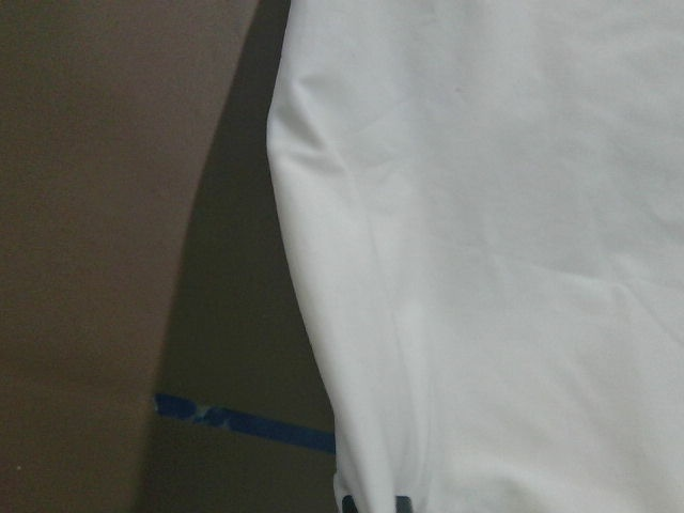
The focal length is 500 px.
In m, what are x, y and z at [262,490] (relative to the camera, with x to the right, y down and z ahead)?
(-0.039, 0.112, 0.242)

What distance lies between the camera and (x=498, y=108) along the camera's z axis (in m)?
0.242

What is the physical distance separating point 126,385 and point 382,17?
203mm

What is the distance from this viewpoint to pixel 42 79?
0.204m

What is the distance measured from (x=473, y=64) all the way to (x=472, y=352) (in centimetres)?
13.9

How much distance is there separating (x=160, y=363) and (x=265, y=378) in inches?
1.89

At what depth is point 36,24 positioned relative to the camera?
7.94 inches

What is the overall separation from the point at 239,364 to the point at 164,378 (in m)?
0.034

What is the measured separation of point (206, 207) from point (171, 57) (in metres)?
0.066

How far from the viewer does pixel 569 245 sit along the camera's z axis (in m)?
0.254

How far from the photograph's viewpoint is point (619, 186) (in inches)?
10.26

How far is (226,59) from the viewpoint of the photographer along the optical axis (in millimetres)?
217

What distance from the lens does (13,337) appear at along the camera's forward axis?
0.213m

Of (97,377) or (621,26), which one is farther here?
(621,26)

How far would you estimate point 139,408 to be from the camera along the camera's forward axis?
8.92 inches

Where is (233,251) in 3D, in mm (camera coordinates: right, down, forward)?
(-50, -4, 227)

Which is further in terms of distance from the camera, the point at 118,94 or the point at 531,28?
the point at 531,28

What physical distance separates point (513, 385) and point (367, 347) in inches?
4.27

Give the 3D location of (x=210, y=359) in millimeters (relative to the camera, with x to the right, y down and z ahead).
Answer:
(-61, 46, 230)

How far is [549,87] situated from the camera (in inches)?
9.72
